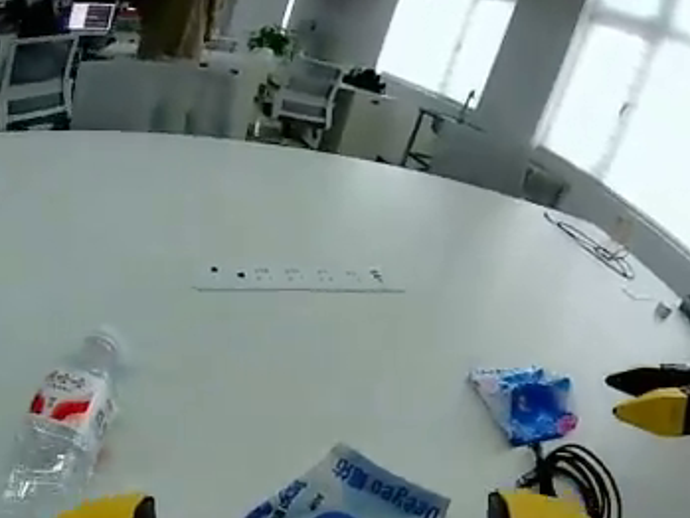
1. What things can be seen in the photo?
Bottle, packets, cables, table, gripper tips, office chairs, plants, windows, screen
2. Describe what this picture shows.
A white table in an office holds a clear plastic bottle, crumpled blue and white packets and some cables, with yellow and black gripper tips at the edges and chairs and bright windows behind.
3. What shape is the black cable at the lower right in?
Coiled in loops
4. Measured from the camera, is the bottle at (x=60, y=430) farther than the white counter at (x=153, y=321)?
no
